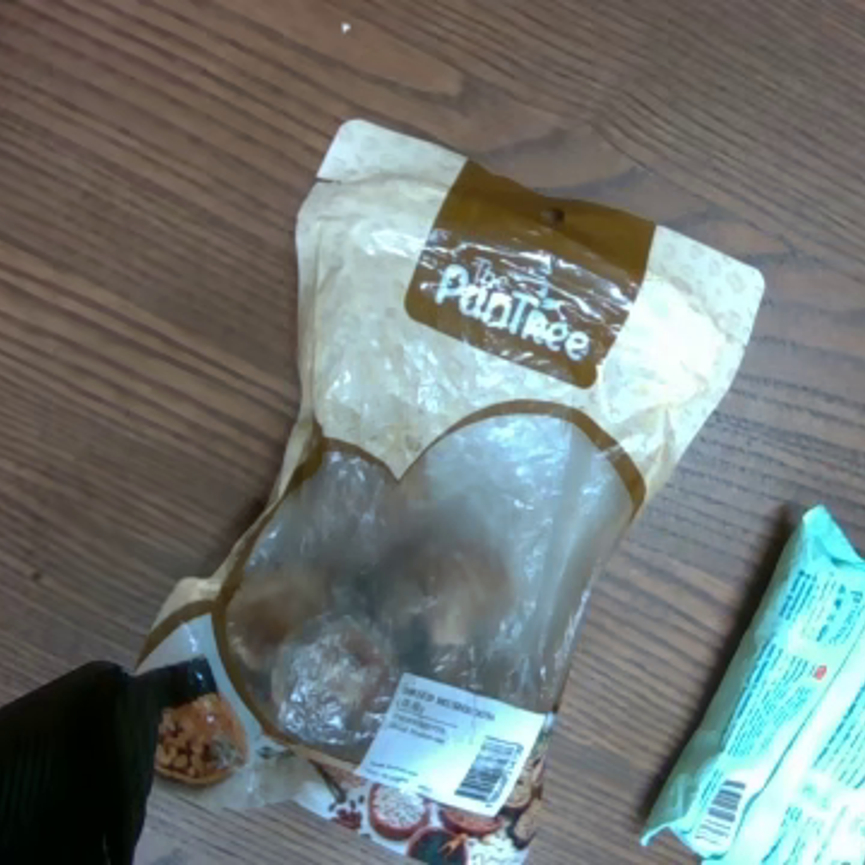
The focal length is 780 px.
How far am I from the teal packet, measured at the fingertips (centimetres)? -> approx. 21.0 cm
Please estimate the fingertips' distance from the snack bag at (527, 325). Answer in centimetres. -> approx. 17.2 cm
